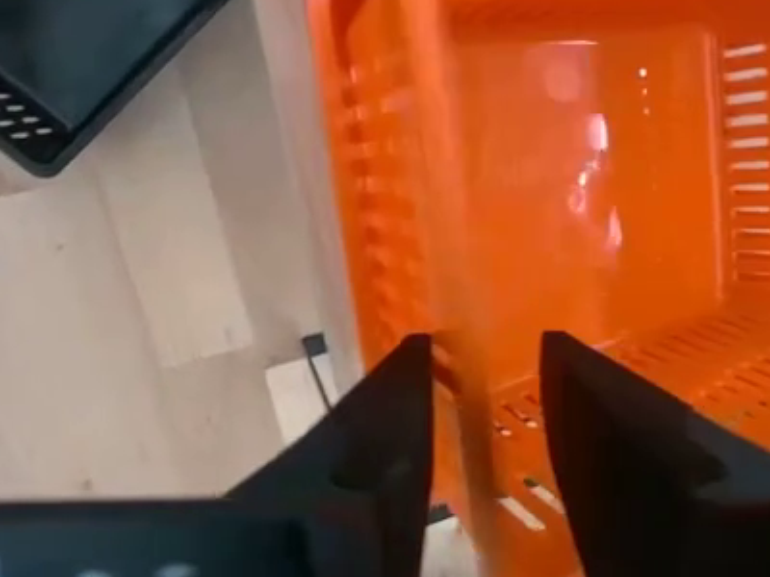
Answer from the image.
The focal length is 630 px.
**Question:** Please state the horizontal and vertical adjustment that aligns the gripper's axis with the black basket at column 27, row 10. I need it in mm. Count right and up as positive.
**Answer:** -192, 63

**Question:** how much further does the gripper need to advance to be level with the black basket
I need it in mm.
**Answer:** 204

